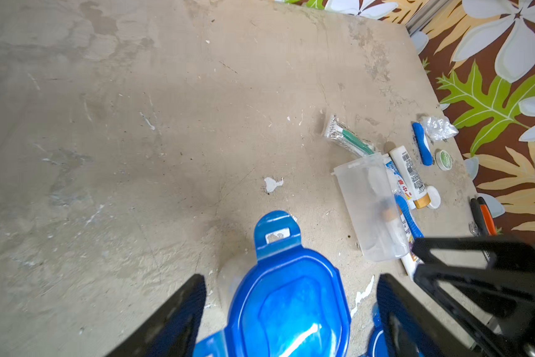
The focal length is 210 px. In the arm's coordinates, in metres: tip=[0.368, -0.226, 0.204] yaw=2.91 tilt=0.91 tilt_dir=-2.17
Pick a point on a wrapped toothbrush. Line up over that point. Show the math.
Wrapped toothbrush: at (350, 138)
Going straight down, the gripper lands at: (266, 277)
Offset right in the picture ≈ 0.181 m
Offset up in the picture ≈ 0.188 m
Picture right, in the arm's axes = (cos(yaw), sin(yaw)) = (cos(2.91), sin(2.91)) = (-0.973, 0.230)
Picture up, in the arm's axes = (-sin(yaw), cos(yaw)) = (-0.230, -0.973)
Move = offset right × picture right + offset up × picture up = 0.181 × (-0.973, 0.230) + 0.188 × (-0.230, -0.973) = (-0.219, -0.141) m
Target = tip + move = (0.368, -0.226) + (-0.219, -0.141) = (0.149, -0.367) m
Distance to move = √((-0.219)² + (-0.141)²) = 0.260 m
Lined up before the move (within 0.02 m)? 0.260 ≥ 0.02, so no
